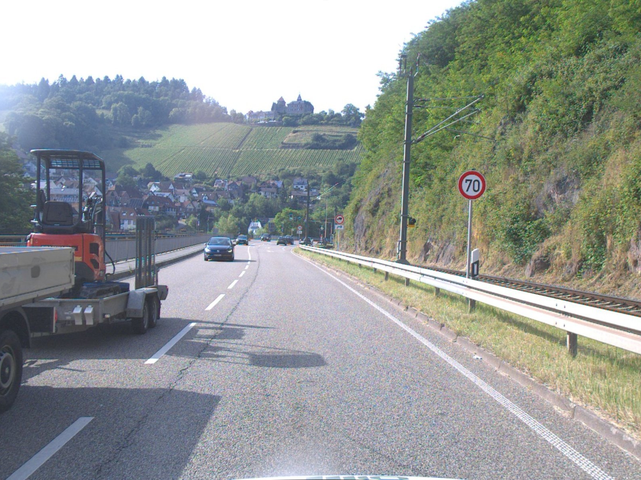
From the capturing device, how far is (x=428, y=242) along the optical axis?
49.6 meters

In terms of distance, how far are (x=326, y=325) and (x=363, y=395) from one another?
507 centimetres

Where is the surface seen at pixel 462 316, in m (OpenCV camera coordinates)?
(2.29, 1.18, 10.47)

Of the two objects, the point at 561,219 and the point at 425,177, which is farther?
the point at 425,177

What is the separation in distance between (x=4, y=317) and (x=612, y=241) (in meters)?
23.5

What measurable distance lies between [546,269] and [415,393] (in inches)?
1005

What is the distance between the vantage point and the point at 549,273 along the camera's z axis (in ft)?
97.1

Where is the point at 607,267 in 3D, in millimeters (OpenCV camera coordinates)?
(10963, 1000, 24655)

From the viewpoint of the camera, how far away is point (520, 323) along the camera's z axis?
33.7ft

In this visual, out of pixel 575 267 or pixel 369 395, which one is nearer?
pixel 369 395

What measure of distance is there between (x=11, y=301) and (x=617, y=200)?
23.9 meters

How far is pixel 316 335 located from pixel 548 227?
23.6 metres

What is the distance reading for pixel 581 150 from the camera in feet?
97.7

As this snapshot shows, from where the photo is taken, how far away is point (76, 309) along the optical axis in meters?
7.68

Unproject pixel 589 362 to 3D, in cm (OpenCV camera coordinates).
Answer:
(274, 119, 659)

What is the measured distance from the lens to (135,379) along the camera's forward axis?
22.7 ft

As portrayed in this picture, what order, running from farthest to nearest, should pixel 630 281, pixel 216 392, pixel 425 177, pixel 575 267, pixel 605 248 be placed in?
pixel 425 177 > pixel 575 267 > pixel 605 248 > pixel 630 281 > pixel 216 392

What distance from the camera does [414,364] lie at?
311 inches

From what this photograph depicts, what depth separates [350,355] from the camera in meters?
8.49

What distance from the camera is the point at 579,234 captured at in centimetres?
2774

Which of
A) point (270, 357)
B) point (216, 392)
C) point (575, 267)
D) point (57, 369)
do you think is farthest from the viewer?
point (575, 267)

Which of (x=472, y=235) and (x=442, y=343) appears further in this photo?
(x=472, y=235)

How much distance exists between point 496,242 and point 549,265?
5.19 meters
